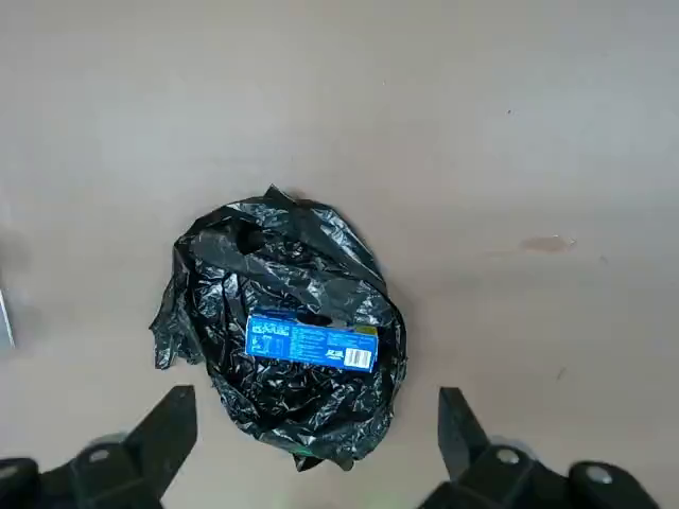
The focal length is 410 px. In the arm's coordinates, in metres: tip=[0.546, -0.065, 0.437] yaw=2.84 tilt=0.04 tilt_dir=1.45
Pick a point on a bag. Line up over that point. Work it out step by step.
Bag: at (286, 286)
Where the gripper would land: (337, 251)
Offset right in the picture ≈ -0.062 m
Offset up in the picture ≈ -0.041 m
Picture right, in the arm's axes = (cos(yaw), sin(yaw)) = (cos(2.84), sin(2.84)) = (-0.955, 0.297)
Picture up, in the arm's axes = (-sin(yaw), cos(yaw)) = (-0.297, -0.955)
Move = offset right × picture right + offset up × picture up = -0.062 × (-0.955, 0.297) + (-0.041) × (-0.297, -0.955) = (0.071, 0.021) m
New position = tip + move = (0.546, -0.065) + (0.071, 0.021) = (0.617, -0.044) m
Distance to move = √(0.071² + 0.021²) = 0.074 m
Lined up before moving (within 0.02 m)? 0.074 ≥ 0.02, so no
